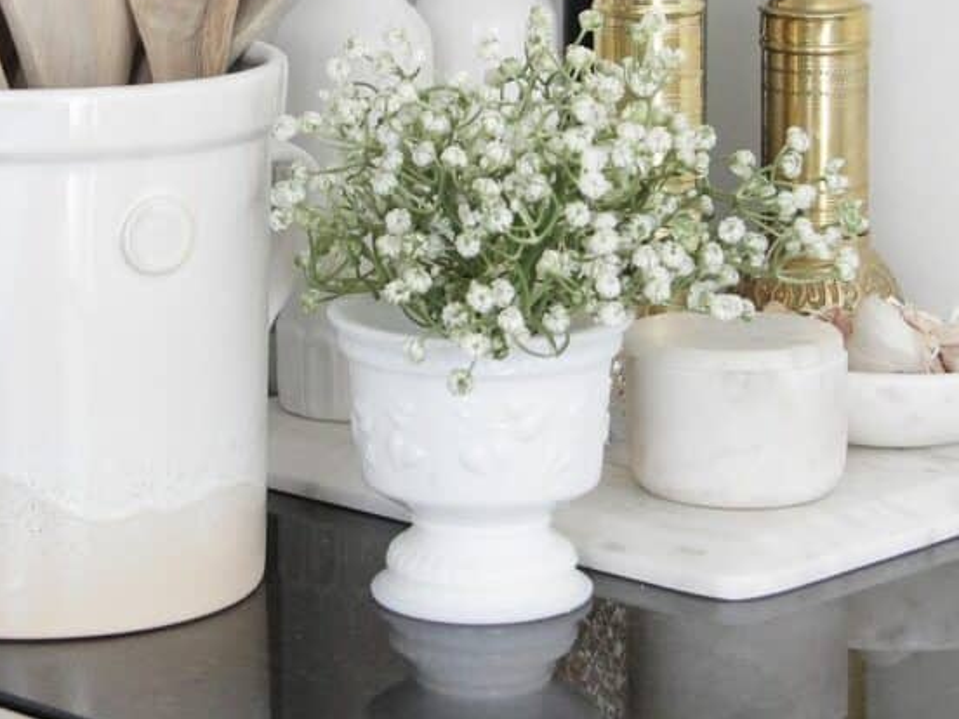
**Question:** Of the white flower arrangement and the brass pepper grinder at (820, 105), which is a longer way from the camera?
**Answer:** brass pepper grinder

